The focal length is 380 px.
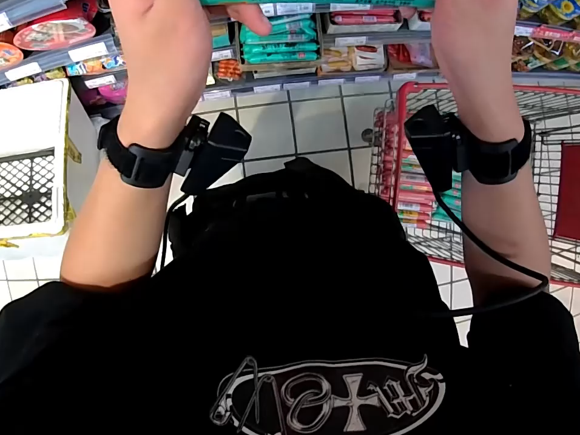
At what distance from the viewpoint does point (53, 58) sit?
0.717m

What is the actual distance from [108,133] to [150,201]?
63 millimetres

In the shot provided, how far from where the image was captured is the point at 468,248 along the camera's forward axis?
0.338 meters

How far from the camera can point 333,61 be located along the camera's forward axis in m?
1.217

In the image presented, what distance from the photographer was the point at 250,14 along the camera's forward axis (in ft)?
0.630

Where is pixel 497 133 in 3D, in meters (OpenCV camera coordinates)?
(0.142, -0.053, 0.223)

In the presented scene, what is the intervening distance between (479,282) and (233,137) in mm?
275

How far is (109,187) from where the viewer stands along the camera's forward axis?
252 millimetres

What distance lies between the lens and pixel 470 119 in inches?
9.24

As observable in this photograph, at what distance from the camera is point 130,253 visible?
0.281 metres

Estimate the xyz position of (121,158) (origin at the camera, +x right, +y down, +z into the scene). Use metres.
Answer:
(-0.110, -0.038, 0.227)

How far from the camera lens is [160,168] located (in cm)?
24.3

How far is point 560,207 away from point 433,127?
929 mm

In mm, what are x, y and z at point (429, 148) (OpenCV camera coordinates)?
(103, -49, 259)

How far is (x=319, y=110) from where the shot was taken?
143.8 centimetres
